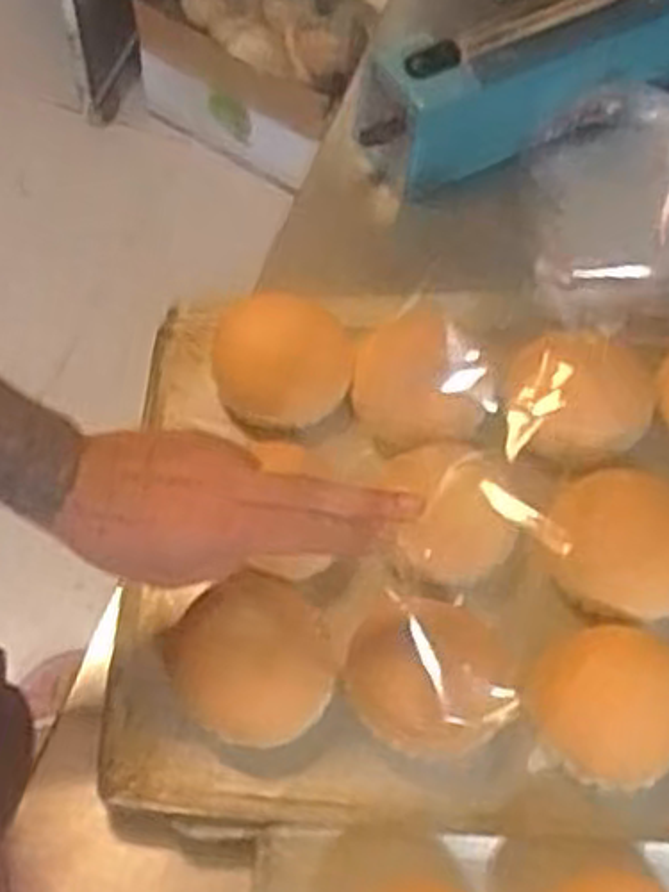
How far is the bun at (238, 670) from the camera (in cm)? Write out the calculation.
Opposite edges: (248, 571), (249, 748)
Real size ≈ 10.0 cm
Apparent size = √((249 − 248)² + (748 − 571)²) = 177 px
Focal length ≈ 1220 px
Depth = focal length × real size / apparent size = 1220 × 10.0 / 177 = 68.9 cm
